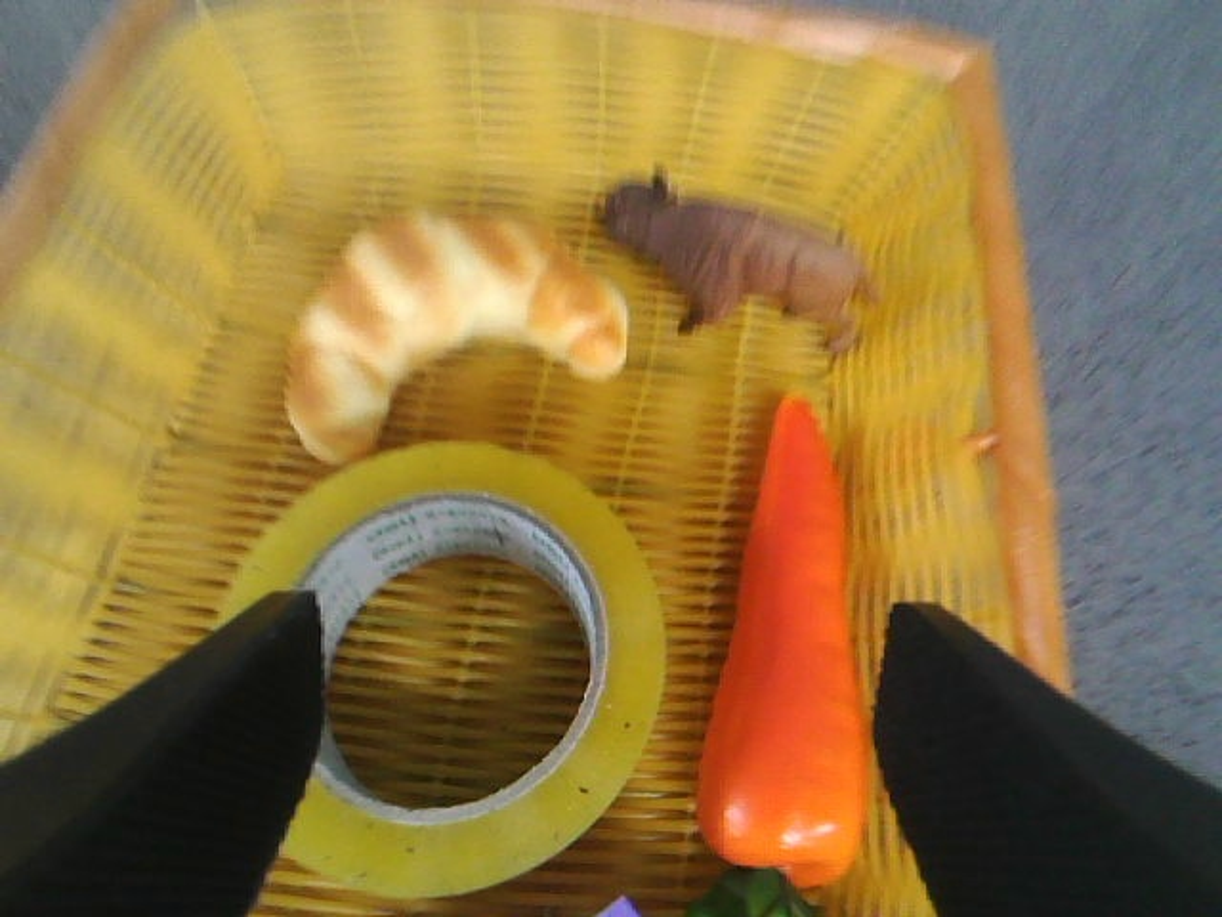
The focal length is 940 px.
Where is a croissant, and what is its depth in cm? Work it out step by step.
Pixel: (422, 285)
Edge pixels: (288, 366), (585, 271)
Span in pixels = √((585 - 288)² + (366 - 271)²) = 312 px
Actual span ≈ 9.9 cm
Depth = focal length · actual span / span in pixels = 940 · 9.9 / 312 = 29.8 cm
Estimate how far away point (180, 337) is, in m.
0.308
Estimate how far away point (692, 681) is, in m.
0.282
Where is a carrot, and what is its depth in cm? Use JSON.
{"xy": [783, 763], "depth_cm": 23.3}
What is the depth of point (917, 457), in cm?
28.0
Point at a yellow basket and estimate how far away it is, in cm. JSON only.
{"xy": [222, 138], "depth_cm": 32.4}
